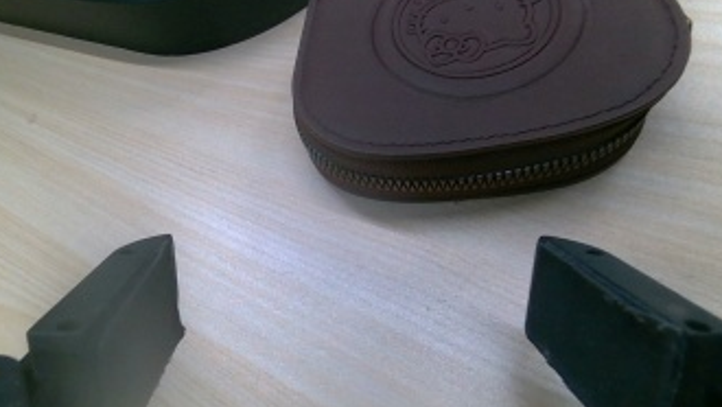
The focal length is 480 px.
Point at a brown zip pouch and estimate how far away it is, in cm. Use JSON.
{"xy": [482, 77], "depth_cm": 13.2}
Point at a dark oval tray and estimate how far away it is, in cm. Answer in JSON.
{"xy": [167, 12], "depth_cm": 19.8}
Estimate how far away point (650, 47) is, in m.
0.122
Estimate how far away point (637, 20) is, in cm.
12.7
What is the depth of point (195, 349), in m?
0.148
